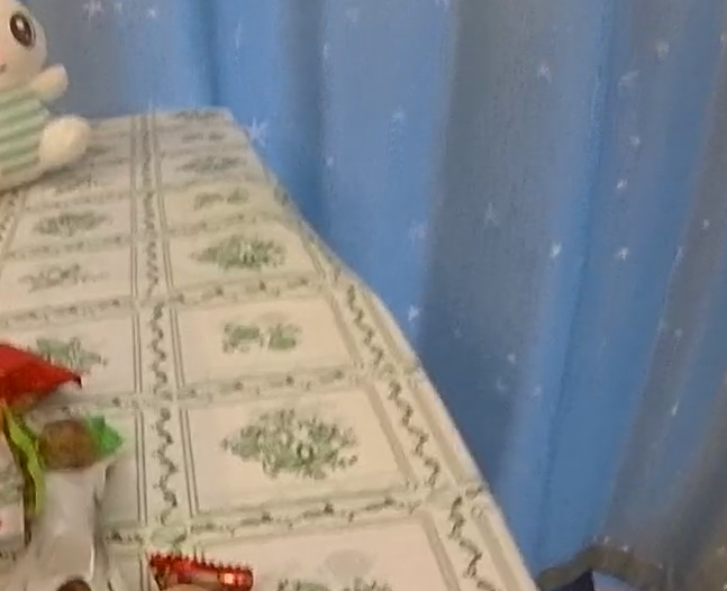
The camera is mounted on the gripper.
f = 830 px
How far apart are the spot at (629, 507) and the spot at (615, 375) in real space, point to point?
0.241m
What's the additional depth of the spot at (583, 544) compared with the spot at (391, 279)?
0.231m
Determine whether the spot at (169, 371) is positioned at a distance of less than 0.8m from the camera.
Yes
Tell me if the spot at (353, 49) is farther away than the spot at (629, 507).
No
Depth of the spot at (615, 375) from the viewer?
1.033m
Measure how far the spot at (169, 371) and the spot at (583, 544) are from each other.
0.958m
